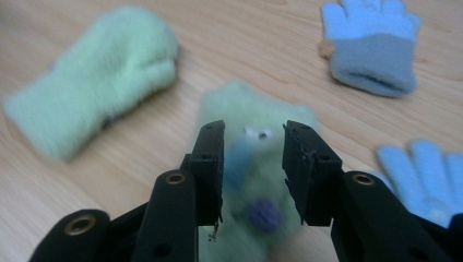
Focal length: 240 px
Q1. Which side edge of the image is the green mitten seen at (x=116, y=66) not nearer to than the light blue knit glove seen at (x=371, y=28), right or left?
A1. right

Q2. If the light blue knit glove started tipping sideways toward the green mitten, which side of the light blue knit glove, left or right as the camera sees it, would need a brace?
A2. left

